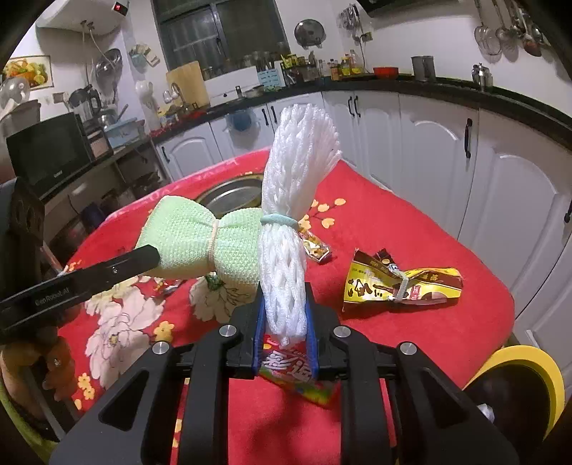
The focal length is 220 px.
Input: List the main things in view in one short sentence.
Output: There is a white tied bundle, a pale green tied bundle, shiny packets, a red floral cloth, a yellow-rimmed container, white cabinets and hanging utensils.
Input: How far from the camera would you say the spot at pixel (x=396, y=355) is? Answer in a sentence.
Output: It's about 6.4 cm away.
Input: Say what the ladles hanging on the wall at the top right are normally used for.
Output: Serving or stirring food
Input: The spot at pixel (x=400, y=271) vs the spot at pixel (x=208, y=283): is the first one nearer the camera?
Output: Yes.
Input: Which one's further back, the spot at pixel (x=356, y=221) or the colourful candy packet located at (x=297, y=372)? Answer in a sentence.
Output: The spot at pixel (x=356, y=221) is deeper.
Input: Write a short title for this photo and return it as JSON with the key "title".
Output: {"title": "Tied bundles and packets on a kitchen table"}
Input: What's farther from the viewpoint: the spot at pixel (x=118, y=228) or the spot at pixel (x=340, y=91)? Answer in a sentence.
Output: That's the spot at pixel (x=340, y=91).
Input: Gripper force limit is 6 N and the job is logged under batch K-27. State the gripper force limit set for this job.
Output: 6 N
